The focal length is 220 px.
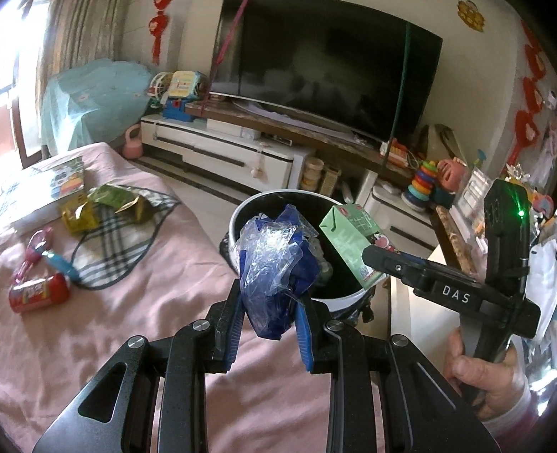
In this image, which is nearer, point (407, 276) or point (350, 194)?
point (407, 276)

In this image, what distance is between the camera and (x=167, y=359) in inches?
2.41

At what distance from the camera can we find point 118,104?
1031mm

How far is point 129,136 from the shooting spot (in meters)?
1.223

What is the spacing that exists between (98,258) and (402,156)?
1.122 meters

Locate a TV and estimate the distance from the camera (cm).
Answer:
(327, 66), 87.9 cm

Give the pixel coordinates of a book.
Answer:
(45,183)

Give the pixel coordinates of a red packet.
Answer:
(38,292)

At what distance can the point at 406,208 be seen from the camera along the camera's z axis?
910 millimetres

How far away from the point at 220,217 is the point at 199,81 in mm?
926

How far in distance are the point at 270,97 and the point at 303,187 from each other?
0.551 metres

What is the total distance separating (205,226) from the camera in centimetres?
100.5

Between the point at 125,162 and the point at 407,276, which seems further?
the point at 125,162

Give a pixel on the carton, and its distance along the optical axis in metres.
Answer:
(352, 240), 0.200 metres

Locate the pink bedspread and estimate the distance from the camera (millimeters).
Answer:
(134, 315), 167 millimeters

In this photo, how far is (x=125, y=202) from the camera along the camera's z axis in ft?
0.827

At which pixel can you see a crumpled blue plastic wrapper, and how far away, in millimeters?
(277, 269), 106 millimeters

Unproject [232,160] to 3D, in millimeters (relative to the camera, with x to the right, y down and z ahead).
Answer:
(-243, -355, 1133)

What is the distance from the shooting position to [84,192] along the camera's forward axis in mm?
243

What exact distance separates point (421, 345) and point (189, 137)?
1.483m

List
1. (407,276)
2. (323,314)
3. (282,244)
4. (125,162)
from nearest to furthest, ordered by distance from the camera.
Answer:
(323,314)
(282,244)
(407,276)
(125,162)

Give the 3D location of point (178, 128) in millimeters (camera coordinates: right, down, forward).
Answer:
(-599, -602, 1148)

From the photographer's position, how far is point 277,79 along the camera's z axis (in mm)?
1017
